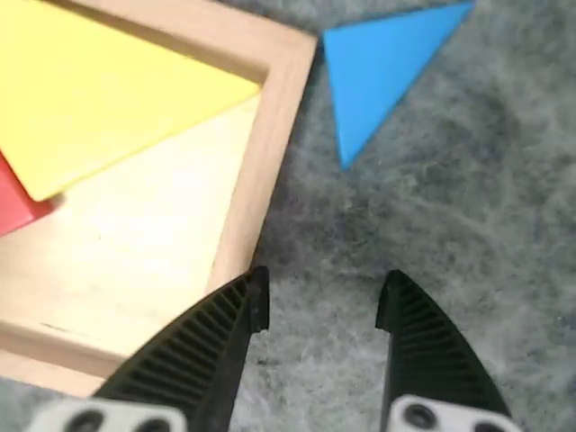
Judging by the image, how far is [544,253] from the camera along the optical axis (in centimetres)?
12.1

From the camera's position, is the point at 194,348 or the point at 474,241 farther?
the point at 474,241

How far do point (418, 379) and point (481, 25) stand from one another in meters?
0.089

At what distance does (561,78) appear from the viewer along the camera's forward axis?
108mm

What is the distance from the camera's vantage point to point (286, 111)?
0.105m

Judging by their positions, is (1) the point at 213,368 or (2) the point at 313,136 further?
(2) the point at 313,136

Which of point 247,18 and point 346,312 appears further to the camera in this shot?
point 346,312

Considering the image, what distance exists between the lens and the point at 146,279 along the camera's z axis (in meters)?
0.127

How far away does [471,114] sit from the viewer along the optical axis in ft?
0.365

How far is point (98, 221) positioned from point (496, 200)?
0.117 meters

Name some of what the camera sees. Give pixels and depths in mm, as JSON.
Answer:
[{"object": "blue triangle", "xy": [382, 63], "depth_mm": 99}]

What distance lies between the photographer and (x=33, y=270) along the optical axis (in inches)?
5.02

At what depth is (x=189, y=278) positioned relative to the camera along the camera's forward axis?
126 millimetres

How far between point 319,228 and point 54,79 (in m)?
0.081

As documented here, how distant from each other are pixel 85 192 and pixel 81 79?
1.28 inches

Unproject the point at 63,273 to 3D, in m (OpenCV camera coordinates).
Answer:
(-0.073, 0.018, 0.127)

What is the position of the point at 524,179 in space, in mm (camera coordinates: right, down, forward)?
(64, -10, 116)

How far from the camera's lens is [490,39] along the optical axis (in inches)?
4.18
